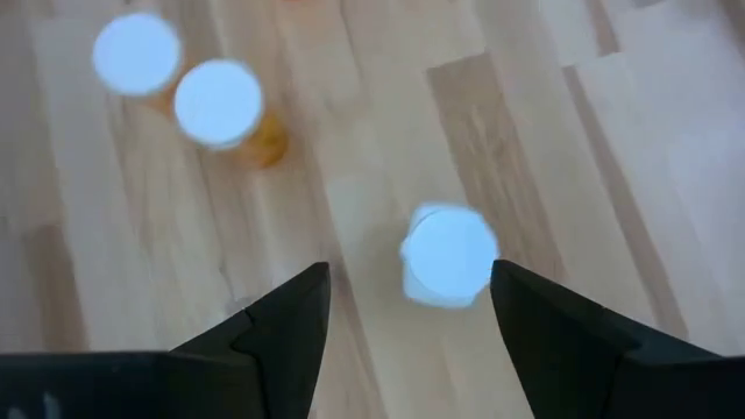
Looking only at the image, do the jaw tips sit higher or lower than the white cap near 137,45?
lower
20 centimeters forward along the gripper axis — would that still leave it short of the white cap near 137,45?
no
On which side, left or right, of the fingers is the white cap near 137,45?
left
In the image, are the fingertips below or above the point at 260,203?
below
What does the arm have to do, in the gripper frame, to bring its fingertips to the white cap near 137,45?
left 13.6 centimeters, then up 7.2 centimeters, then forward 11.7 centimeters
